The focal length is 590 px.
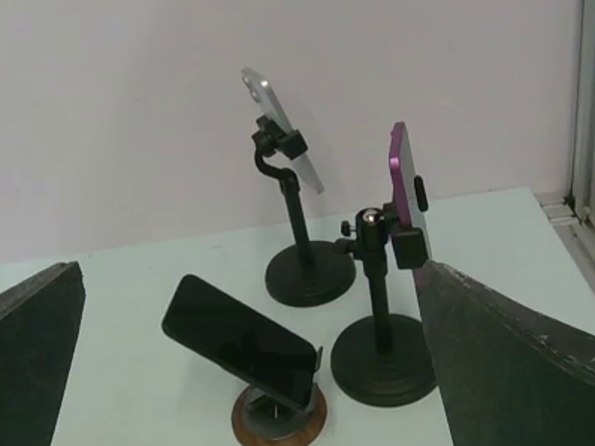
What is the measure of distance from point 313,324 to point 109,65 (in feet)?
1.318

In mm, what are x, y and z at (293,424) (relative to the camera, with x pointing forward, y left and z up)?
(545, 4, -186)

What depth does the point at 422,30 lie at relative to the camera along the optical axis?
687mm

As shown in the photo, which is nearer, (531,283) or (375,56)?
(531,283)

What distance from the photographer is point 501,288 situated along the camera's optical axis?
2.140 feet

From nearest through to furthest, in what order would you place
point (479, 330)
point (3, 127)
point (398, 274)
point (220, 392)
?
1. point (479, 330)
2. point (220, 392)
3. point (398, 274)
4. point (3, 127)

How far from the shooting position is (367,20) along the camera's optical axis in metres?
0.680

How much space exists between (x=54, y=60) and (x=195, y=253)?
1.027ft

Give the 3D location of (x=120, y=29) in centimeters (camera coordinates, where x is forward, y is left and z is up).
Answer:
(68.6, 21.4, 23.4)

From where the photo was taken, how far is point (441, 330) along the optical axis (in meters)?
0.136

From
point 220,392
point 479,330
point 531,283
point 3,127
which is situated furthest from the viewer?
point 3,127

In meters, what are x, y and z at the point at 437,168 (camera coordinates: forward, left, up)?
(0.790, -0.184, 0.073)

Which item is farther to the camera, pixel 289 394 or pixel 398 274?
pixel 398 274

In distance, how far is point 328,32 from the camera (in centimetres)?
68.8

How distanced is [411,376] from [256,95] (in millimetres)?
310

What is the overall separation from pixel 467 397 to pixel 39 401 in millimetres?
88

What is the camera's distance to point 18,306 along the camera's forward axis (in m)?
0.109

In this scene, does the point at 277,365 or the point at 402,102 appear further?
the point at 402,102

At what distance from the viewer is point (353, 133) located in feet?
2.505

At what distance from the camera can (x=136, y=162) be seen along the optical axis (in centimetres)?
78.9

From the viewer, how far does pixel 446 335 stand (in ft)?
0.436

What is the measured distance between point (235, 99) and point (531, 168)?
398 mm

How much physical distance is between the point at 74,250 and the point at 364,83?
0.500m
